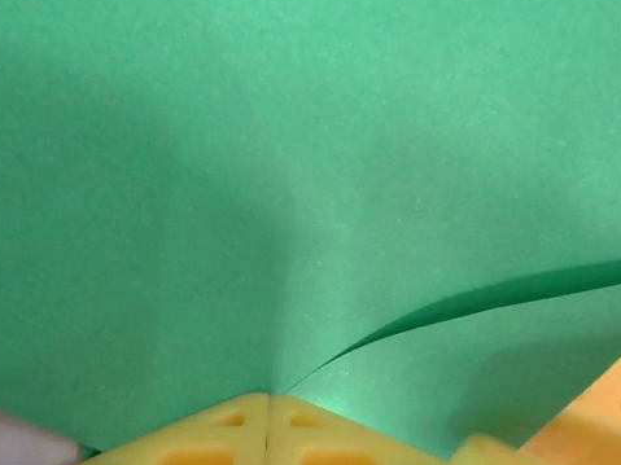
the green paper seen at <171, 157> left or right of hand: Left.
